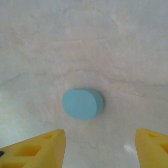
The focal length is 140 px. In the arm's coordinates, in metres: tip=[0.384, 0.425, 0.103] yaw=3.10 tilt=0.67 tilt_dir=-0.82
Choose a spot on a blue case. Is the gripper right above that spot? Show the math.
Blue case: at (82, 104)
Spot straight below the gripper: (134, 112)
Gap right in the picture ~ -0.061 m
Gap up in the picture ~ 0.008 m
Picture right, in the arm's axes = (cos(yaw), sin(yaw)) = (cos(3.10), sin(3.10)) = (-0.999, 0.042)
Picture up, in the arm's axes = (-sin(yaw), cos(yaw)) = (-0.042, -0.999)
Move = gap right * picture right + gap up * picture up = -0.061 * (-0.999, 0.042) + 0.008 * (-0.042, -0.999) = (0.061, -0.011) m
Goal = tip + move = (0.384, 0.425) + (0.061, -0.011) = (0.445, 0.414) m
Length of the move = sqrt(0.061**2 + (-0.011)**2) = 0.062 m
Lined up (within 0.02 m)? 0.062 >= 0.02, so no
